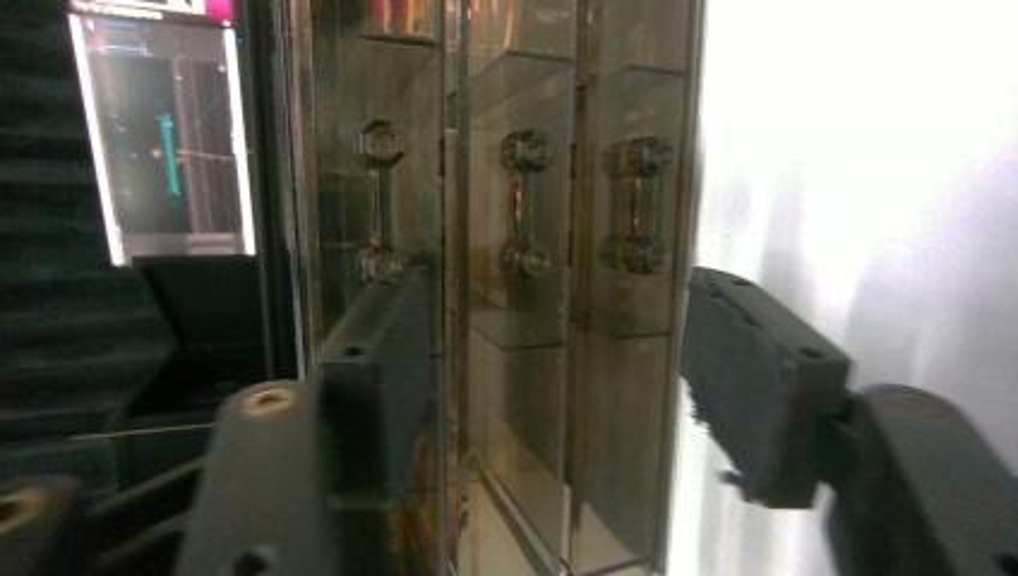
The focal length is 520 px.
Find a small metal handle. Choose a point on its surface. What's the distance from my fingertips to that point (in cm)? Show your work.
Where the fingertips would meet: at (553, 322), depth ≈ 11.4 cm
Small metal handle: at (635, 159), depth ≈ 13.4 cm
Ahead = object depth - fingertip depth = 13.4 - 11.4 = 2.0 cm
Right of the fingertips ≈ 2.3 cm
Down from the fingertips ≈ -4.1 cm
Straight-line distance = √(ahead² + right² + down²) = √(2.0² + 2.3² + (-4.1)²) = 5.1 cm
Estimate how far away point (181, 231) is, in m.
1.540
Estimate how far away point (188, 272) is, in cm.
135.7
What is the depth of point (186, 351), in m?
1.461
